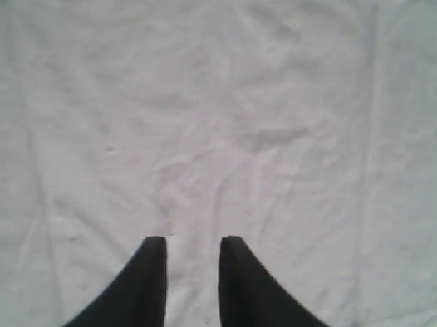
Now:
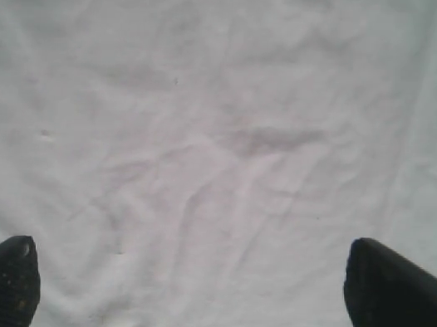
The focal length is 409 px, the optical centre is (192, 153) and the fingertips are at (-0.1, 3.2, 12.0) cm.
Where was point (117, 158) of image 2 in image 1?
[162, 162]
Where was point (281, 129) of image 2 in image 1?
[276, 129]
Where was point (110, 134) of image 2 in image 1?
[156, 146]
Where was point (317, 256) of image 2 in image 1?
[318, 224]
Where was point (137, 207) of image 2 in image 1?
[179, 198]
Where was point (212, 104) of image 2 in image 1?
[225, 116]
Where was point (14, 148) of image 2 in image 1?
[90, 162]
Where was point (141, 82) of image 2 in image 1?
[173, 106]
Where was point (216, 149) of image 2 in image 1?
[231, 149]
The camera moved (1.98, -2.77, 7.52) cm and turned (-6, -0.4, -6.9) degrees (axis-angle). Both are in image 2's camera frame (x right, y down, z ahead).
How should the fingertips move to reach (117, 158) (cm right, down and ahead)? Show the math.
In image 1: (162, 162)
Lens distortion: small
Corrected for the turn = (162, 162) rotated by (6, 0.4, 6.9) degrees = (166, 116)
Shift in x = 166 − 117 = 49 px
Pixels from centre = 166 − 192 = -26 px
Depth = (focal length × move right − pixels from centre × move ahead) / shift = (409 × 1.98 − (-26) × 7.52) / 49 = (809.82 − (-195.52)) / 49 = 1005.34 / 49 = 20.5 cm
Right of the camera = (x − centre x) × depth / focal length = (117 − 192) × 20.5 / 409 = -3.8 cm
Down from the camera = (y − centre y) × depth / focal length = (158 − 153) × 20.5 / 409 = 0.3 cm
From the fingertips = (right, down, depth) − fingertips = (-3.8, 0.3, 20.5) − (-0.1, 3.2, 12.0) = (-3.7, -2.9, 8.5) cm
Would the fingertips close on that exact spot? no
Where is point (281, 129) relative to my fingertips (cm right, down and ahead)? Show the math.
In image 1: (276, 129)
Lens distortion: small
Corrected for the turn = (276, 129) rotated by (6, 0.4, 6.9) degrees = (285, 96)
Shift in y = 96 − 129 = -33 px
Pixels from centre = 96 − 153 = -57 px
Depth = (focal length × move down − pixels from centre × move ahead) / shift = (409 × (-2.77) − (-57) × 7.52) / (-33) = (-1132.93 − (-428.64)) / (-33) = -704.29 / (-33) = 21.3 cm
Right of the camera = (x − centre x) × depth / focal length = (281 − 192) × 21.3 / 409 = 4.6 cm
Down from the camera = (y − centre y) × depth / focal length = (129 − 153) × 21.3 / 409 = -1.2 cm
From the fingertips = (right, down, depth) − fingertips = (4.6, -1.2, 21.3) − (-0.1, 3.2, 12.0) = (4.7, -4.4, 9.3) cm
Would the fingertips close on that exact spot? no
